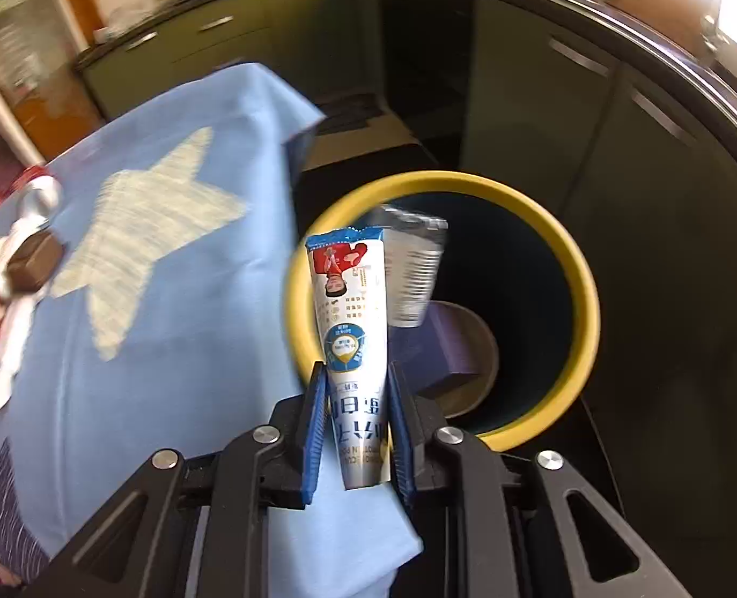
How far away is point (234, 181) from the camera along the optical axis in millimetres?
230

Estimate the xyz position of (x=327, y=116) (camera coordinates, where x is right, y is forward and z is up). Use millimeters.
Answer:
(-192, 1420, 887)

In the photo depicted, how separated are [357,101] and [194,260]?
1594mm

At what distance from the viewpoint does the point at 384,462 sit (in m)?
0.106

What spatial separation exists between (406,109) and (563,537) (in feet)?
4.483

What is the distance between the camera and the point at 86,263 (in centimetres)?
21.0

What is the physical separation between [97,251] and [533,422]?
362 millimetres

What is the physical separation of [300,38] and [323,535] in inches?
63.73

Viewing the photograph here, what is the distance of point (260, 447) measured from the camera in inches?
2.84

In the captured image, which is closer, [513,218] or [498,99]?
[513,218]

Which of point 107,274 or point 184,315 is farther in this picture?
point 107,274

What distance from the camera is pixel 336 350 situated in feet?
0.347

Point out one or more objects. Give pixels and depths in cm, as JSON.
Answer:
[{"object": "yellow-rimmed bin", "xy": [581, 284], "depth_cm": 21.8}]

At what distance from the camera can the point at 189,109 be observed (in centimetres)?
28.4

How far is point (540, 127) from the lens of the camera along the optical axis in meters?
0.540

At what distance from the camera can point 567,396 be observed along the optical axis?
0.180 meters

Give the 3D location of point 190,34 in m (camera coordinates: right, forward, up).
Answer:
(-0.733, 0.888, 1.109)
